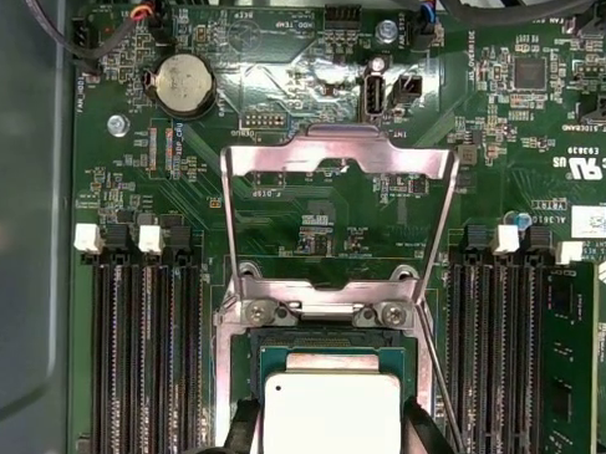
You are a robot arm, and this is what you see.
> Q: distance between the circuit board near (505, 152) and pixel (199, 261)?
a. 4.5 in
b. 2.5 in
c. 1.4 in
a
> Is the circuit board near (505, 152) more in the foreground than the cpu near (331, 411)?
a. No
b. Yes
a
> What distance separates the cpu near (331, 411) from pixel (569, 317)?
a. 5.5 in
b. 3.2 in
b
